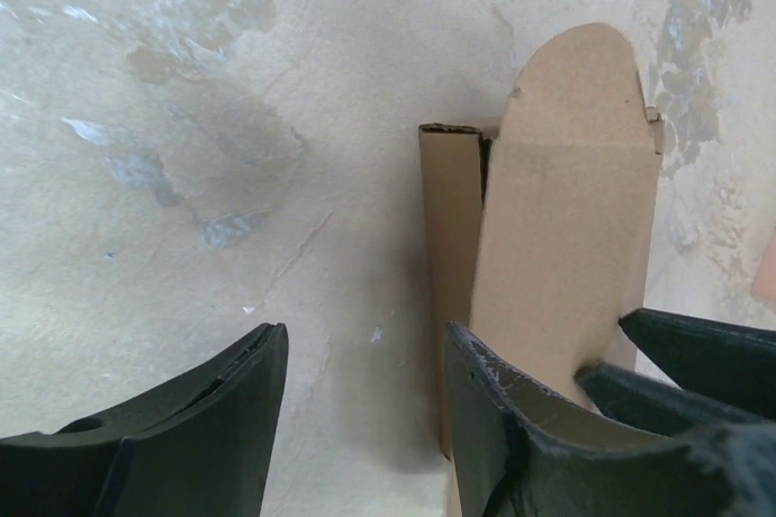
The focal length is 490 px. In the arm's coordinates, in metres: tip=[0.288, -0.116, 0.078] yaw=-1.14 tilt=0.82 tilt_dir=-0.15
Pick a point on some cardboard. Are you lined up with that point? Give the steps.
Cardboard: at (575, 157)
Where the gripper would land if lowered vertically: (289, 287)
Error right in the image ≈ 0.052 m
Error up in the image ≈ 0.053 m
Image right, in the arm's axes = (cos(yaw), sin(yaw)) = (cos(-1.14), sin(-1.14)) = (0.418, -0.909)
Image up, in the arm's axes = (-sin(yaw), cos(yaw)) = (0.909, 0.418)
Move = error right * image right + error up * image up = 0.052 * (0.418, -0.909) + 0.053 * (0.909, 0.418) = (0.070, -0.025) m
Target = tip + move = (0.288, -0.116) + (0.070, -0.025) = (0.358, -0.141) m
Length of the move = sqrt(0.070^2 + (-0.025)^2) = 0.074 m
Lined up (within 0.02 m)? 0.074 >= 0.02, so no
